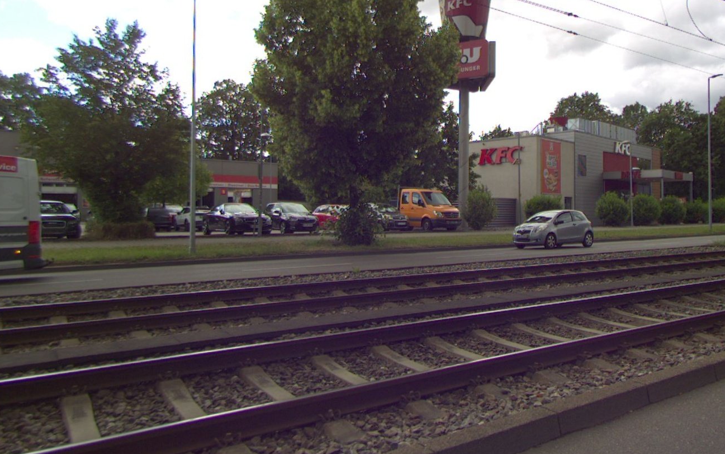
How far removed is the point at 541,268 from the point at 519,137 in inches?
1270

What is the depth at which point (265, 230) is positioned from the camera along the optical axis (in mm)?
23783

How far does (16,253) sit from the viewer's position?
11438 millimetres

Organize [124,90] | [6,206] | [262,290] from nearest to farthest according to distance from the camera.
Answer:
1. [262,290]
2. [6,206]
3. [124,90]

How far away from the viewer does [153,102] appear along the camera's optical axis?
70.7 feet

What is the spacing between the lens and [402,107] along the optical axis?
21101mm

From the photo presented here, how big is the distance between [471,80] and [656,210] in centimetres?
2082

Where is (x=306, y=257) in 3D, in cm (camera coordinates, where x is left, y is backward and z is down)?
(159, -1609, 83)

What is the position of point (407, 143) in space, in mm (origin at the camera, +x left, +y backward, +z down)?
(-1738, -20642, -3038)

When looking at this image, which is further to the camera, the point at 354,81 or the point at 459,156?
the point at 459,156

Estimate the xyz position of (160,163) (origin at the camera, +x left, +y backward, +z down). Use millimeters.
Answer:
(7757, -21782, -2372)

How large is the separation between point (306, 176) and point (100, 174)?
909 cm

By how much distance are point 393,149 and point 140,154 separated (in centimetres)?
984

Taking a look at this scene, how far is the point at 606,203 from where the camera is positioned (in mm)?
37333

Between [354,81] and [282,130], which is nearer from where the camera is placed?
[354,81]

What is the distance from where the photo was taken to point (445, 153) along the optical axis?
1372 inches

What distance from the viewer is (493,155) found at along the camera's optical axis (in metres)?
43.8

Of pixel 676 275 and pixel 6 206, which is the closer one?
pixel 676 275

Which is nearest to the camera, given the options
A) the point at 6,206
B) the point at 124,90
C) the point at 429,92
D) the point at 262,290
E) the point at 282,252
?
the point at 262,290

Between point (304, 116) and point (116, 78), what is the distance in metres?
8.89

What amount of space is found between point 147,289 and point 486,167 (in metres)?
38.9

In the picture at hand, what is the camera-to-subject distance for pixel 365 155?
20.3 m

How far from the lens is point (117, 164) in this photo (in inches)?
818
